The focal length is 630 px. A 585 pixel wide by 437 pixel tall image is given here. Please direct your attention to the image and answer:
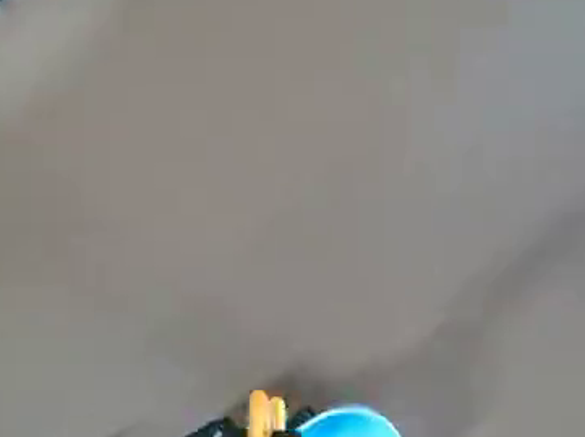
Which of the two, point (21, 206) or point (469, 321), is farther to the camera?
point (21, 206)

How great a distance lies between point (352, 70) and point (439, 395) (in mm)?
225

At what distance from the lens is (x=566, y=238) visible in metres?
0.391

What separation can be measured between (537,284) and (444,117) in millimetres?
123

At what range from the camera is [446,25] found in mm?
420

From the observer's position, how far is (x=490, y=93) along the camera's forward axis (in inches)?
16.12

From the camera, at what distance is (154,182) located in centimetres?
45.8

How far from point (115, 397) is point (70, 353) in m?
0.048

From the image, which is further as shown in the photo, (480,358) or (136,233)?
(136,233)

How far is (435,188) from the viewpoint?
0.412m

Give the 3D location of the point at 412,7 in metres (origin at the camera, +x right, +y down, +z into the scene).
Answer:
(0.081, -0.143, 0.426)

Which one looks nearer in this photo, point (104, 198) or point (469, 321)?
point (469, 321)

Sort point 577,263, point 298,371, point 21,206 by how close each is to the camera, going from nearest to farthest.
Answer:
point 577,263 → point 298,371 → point 21,206

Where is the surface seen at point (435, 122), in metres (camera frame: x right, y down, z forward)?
(0.095, -0.064, 0.416)

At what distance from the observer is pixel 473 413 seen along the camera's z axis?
15.55 inches

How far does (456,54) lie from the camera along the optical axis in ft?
1.367

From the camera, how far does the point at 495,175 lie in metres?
0.404

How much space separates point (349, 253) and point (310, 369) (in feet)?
0.272

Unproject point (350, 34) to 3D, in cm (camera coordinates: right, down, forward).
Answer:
(4.0, -12.6, 43.4)

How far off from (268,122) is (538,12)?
0.192 m

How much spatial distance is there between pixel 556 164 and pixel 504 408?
159mm

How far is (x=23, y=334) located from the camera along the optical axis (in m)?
0.472

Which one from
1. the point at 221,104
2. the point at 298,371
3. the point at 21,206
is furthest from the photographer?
the point at 21,206
